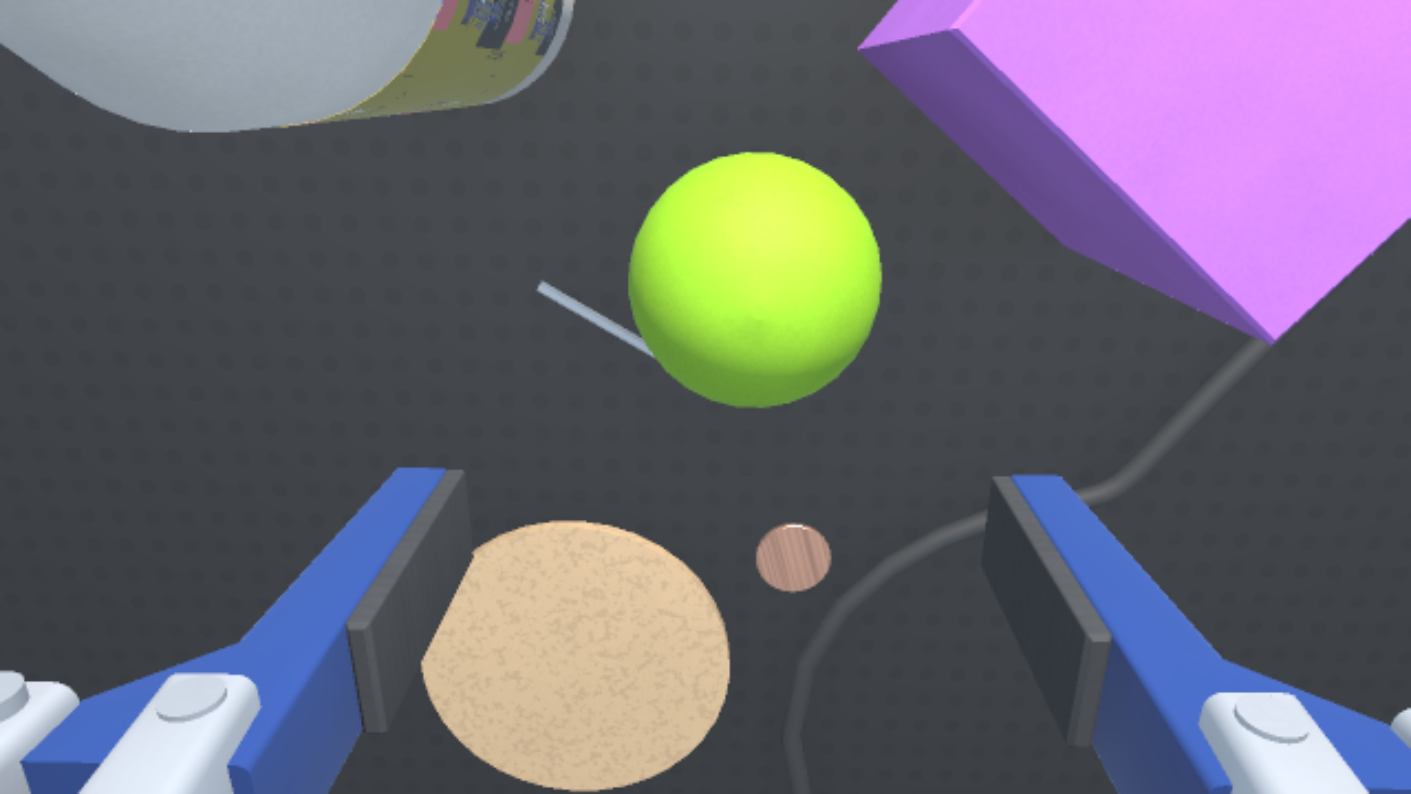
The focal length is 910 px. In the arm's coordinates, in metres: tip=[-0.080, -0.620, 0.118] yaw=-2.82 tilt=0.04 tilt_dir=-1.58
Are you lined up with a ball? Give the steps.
Ball: at (755, 281)
Where the gripper would land: (723, 341)
Gap right in the picture ≈ 0.006 m
Gap up in the picture ≈ 0.013 m
Picture right, in the arm's axes = (cos(yaw), sin(yaw)) = (cos(-2.82), sin(-2.82)) = (-0.949, -0.316)
Picture up, in the arm's axes = (-sin(yaw), cos(yaw)) = (0.316, -0.949)
Move = gap right * picture right + gap up * picture up = 0.006 * (-0.949, -0.316) + 0.013 * (0.316, -0.949) = (-0.002, -0.014) m
Target = tip + move = (-0.080, -0.620) + (-0.002, -0.014) = (-0.082, -0.634) m
Length of the move = sqrt((-0.002)^2 + (-0.014)^2) = 0.014 m
Lined up (within 0.02 m)? 0.014 < 0.02, so yes
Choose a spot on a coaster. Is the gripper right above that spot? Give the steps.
Coaster: at (578, 658)
Where the gripper would land: (723, 341)
Gap right in the picture ≈ -0.041 m
Gap up in the picture ≈ -0.112 m
Picture right, in the arm's axes = (cos(yaw), sin(yaw)) = (cos(-2.82), sin(-2.82)) = (-0.949, -0.316)
Picture up, in the arm's axes = (-sin(yaw), cos(yaw)) = (0.316, -0.949)
Move = gap right * picture right + gap up * picture up = -0.041 * (-0.949, -0.316) + (-0.112) * (0.316, -0.949) = (0.004, 0.119) m
Target = tip + move = (-0.080, -0.620) + (0.004, 0.119) = (-0.076, -0.501) m
Length of the move = sqrt(0.004^2 + 0.119^2) = 0.119 m
Lined up (within 0.02 m)? 0.119 >= 0.02, so no
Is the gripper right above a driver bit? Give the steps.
Driver bit: at (594, 316)
Where the gripper would land: (723, 341)
Gap right in the picture ≈ -0.032 m
Gap up in the picture ≈ -0.008 m (as if seen from straight overhead; perspective puts the point's pixel above the landing spot)
Picture right, in the arm's axes = (cos(yaw), sin(yaw)) = (cos(-2.82), sin(-2.82)) = (-0.949, -0.316)
Picture up, in the arm's axes = (-sin(yaw), cos(yaw)) = (0.316, -0.949)
Move = gap right * picture right + gap up * picture up = -0.032 * (-0.949, -0.316) + (-0.008) * (0.316, -0.949) = (0.028, 0.018) m
Target = tip + move = (-0.080, -0.620) + (0.028, 0.018) = (-0.052, -0.602) m
Length of the move = sqrt(0.028^2 + 0.018^2) = 0.033 m
Lined up (within 0.02 m)? 0.033 >= 0.02, so no
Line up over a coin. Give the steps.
Coin: at (792, 556)
Where the gripper would land: (723, 341)
Gap right in the picture ≈ 0.021 m
Gap up in the picture ≈ -0.079 m
Picture right, in the arm's axes = (cos(yaw), sin(yaw)) = (cos(-2.82), sin(-2.82)) = (-0.949, -0.316)
Picture up, in the arm's axes = (-sin(yaw), cos(yaw)) = (0.316, -0.949)
Move = gap right * picture right + gap up * picture up = 0.021 * (-0.949, -0.316) + (-0.079) * (0.316, -0.949) = (-0.045, 0.068) m
Target = tip + move = (-0.080, -0.620) + (-0.045, 0.068) = (-0.125, -0.552) m
Length of the move = sqrt((-0.045)^2 + 0.068^2) = 0.082 m
Lined up to begin with (within 0.02 m)? 0.082 >= 0.02, so no
